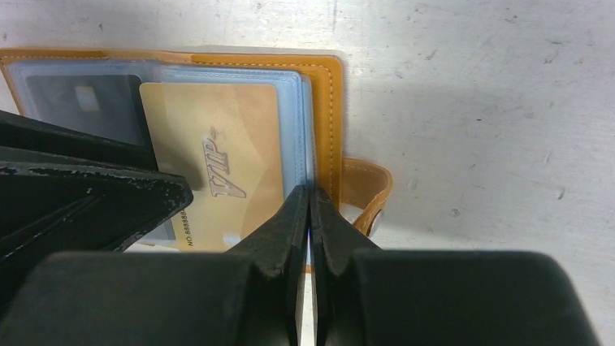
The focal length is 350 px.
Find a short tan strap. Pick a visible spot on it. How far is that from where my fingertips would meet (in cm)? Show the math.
Where the fingertips would meet: pixel (307, 193), depth: about 14.9 cm
Short tan strap: pixel (366, 177), depth: about 14.4 cm
Ahead = object depth - fingertip depth = 14.4 - 14.9 = -0.5 cm
Right of the fingertips: about 2.4 cm
Down from the fingertips: about -0.7 cm
Distance = sqrt(ahead^2 + right^2 + down^2) = sqrt((-0.5)^2 + 2.4^2 + (-0.7)^2) = 2.5 cm
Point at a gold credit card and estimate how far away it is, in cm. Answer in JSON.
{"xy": [213, 122], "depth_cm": 14.1}
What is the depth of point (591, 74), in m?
0.11
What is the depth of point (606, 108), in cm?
11.4
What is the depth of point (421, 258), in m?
0.03
